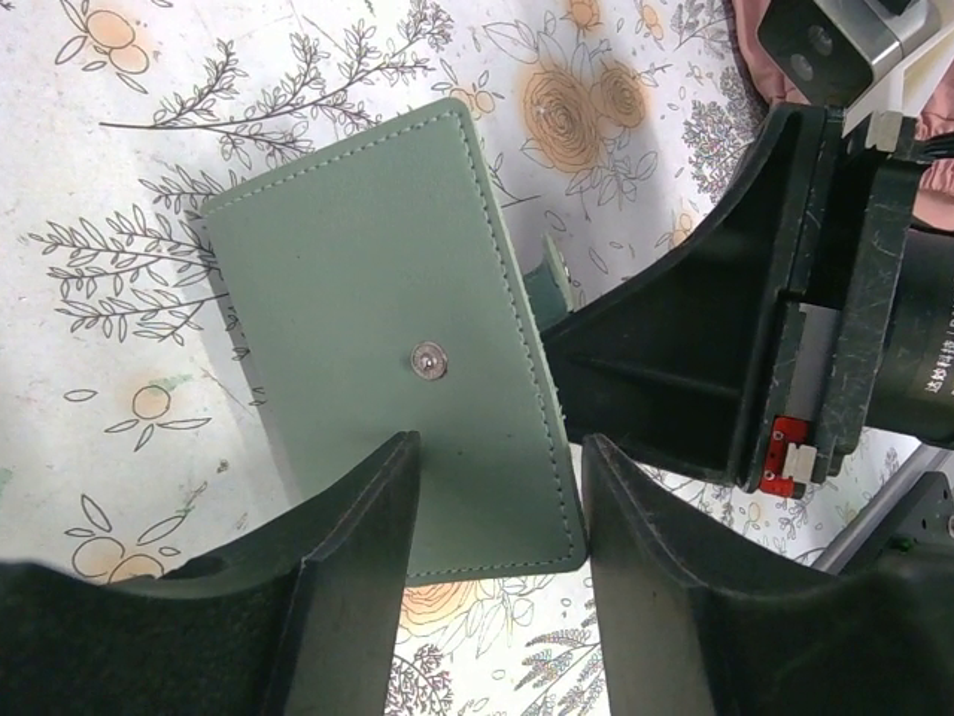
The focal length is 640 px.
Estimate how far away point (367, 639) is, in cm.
9.5
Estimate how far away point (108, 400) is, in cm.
14.9
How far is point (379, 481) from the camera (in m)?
0.111
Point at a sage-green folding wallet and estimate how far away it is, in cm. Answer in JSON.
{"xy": [361, 239], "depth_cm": 14.4}
